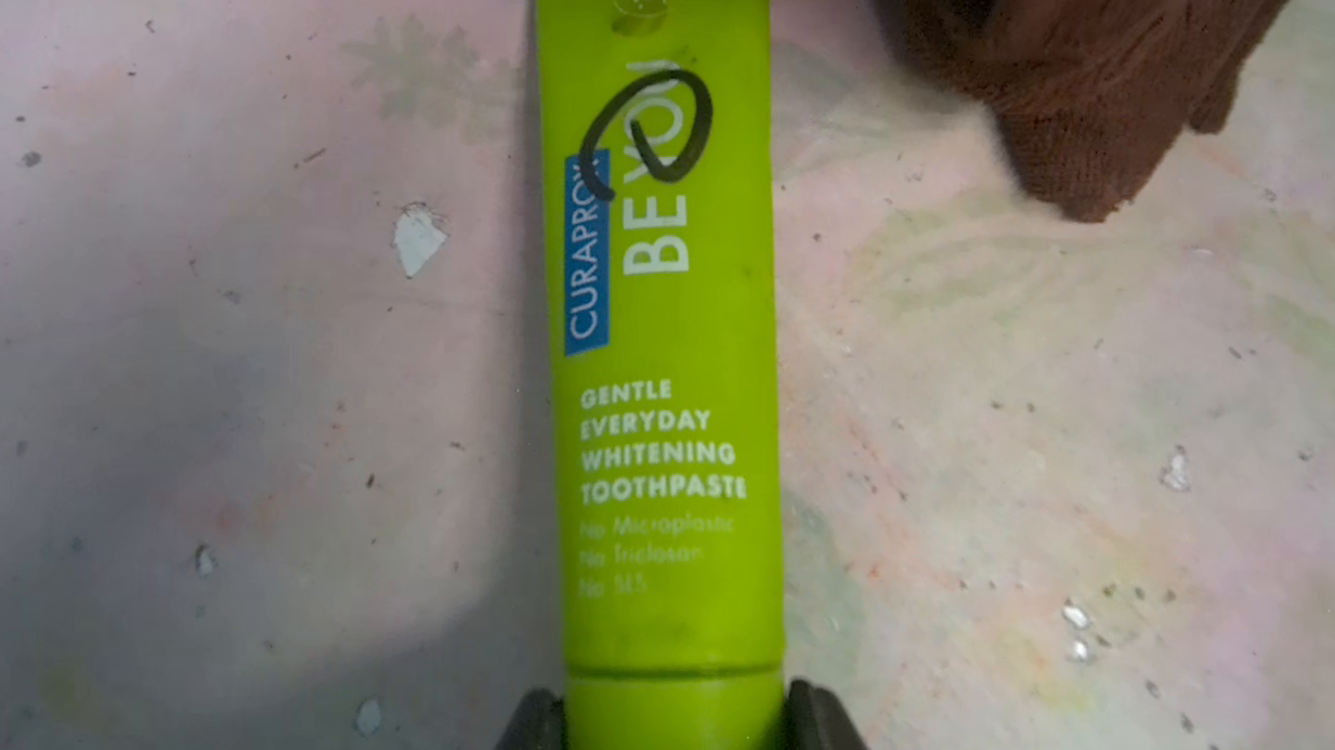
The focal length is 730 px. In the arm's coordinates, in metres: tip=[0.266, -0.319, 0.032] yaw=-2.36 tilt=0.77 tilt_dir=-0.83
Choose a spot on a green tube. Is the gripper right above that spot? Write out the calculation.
Green tube: at (657, 13)
Going straight down, the gripper lands at: (680, 682)
Gap right in the image ≈ -0.004 m
Gap up in the image ≈ 0.087 m
Image right, in the arm's axes = (cos(yaw), sin(yaw)) = (cos(-2.36), sin(-2.36)) = (-0.710, -0.704)
Image up, in the arm's axes = (-sin(yaw), cos(yaw)) = (0.704, -0.710)
Move = gap right × image right + gap up × image up = -0.004 × (-0.710, -0.704) + 0.087 × (0.704, -0.710) = (0.064, -0.059) m
New position = tip + move = (0.266, -0.319) + (0.064, -0.059) = (0.330, -0.378) m
Distance to move = √(0.064² + (-0.059)²) = 0.087 m
Lined up (within 0.02 m)? 0.087 ≥ 0.02, so no
